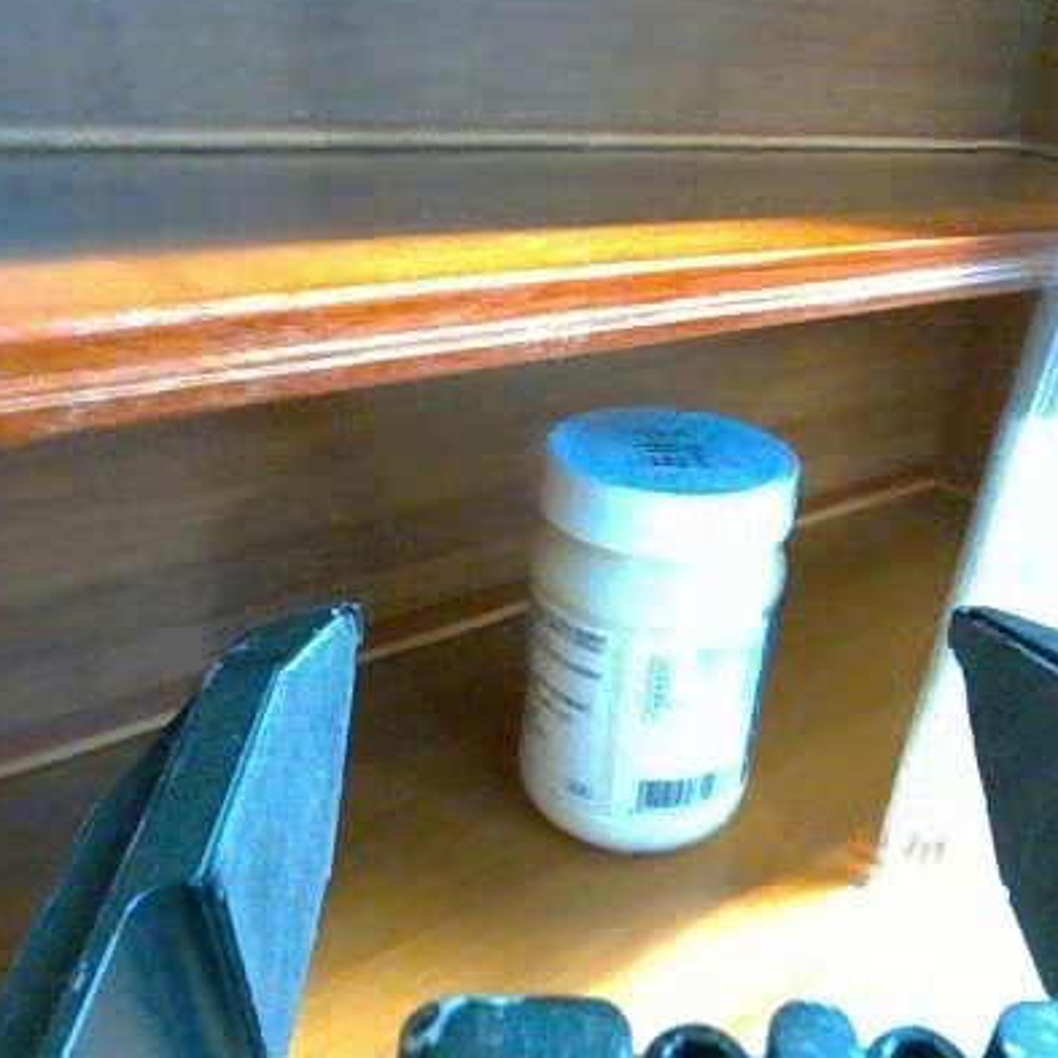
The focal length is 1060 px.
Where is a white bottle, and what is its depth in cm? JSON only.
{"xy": [658, 569], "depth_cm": 26.5}
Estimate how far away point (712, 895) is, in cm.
27.9
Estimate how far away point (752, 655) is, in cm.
28.8
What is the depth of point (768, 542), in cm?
27.3
